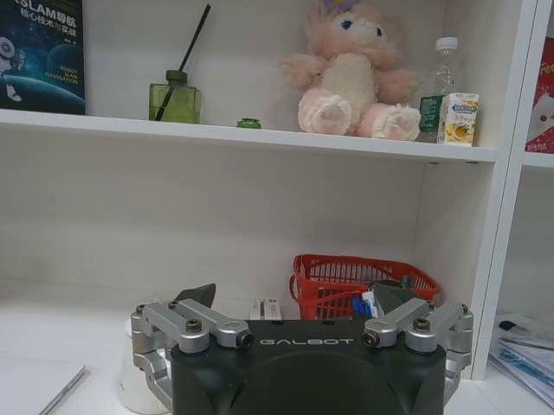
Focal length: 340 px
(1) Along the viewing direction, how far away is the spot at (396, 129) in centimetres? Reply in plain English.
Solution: The distance from the camera to the spot at (396, 129) comes out to 50.0 cm.
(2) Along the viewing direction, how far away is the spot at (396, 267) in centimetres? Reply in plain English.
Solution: The distance from the camera to the spot at (396, 267) comes out to 71.4 cm.
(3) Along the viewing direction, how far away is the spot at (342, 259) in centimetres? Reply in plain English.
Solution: The distance from the camera to the spot at (342, 259) comes out to 71.8 cm.
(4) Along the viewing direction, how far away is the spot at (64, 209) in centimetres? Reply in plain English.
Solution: The distance from the camera to the spot at (64, 209) comes out to 72.4 cm.
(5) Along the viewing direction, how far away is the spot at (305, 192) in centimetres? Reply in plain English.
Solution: The distance from the camera to the spot at (305, 192) comes out to 71.0 cm.
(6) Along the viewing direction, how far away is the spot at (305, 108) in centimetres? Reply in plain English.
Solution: The distance from the camera to the spot at (305, 108) comes out to 50.9 cm.
